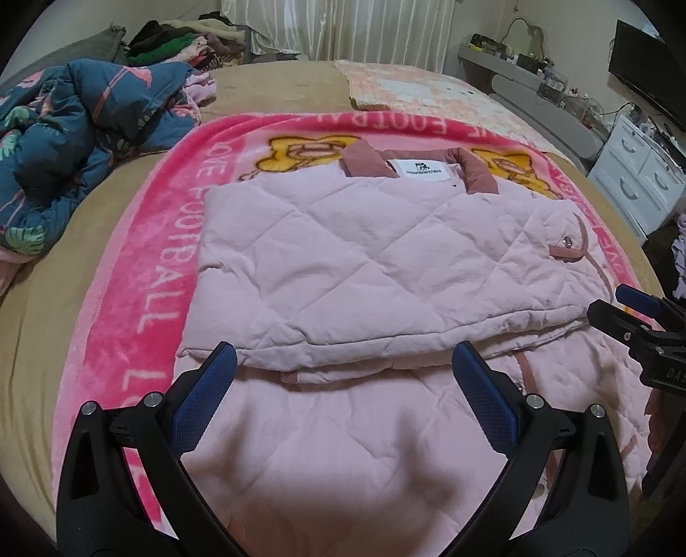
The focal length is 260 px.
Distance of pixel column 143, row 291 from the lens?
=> Pixel column 143, row 291 has a depth from the camera of 23.8 centimeters.
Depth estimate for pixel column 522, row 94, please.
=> Pixel column 522, row 94 lies at roughly 123.6 centimeters from the camera.
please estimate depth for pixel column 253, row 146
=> The distance between the lens and pixel column 253, row 146 is 40.7 centimeters.
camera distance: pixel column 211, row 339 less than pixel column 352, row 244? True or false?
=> True
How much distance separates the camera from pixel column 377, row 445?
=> In camera coordinates, pixel column 377, row 445 has a depth of 14.6 centimeters.
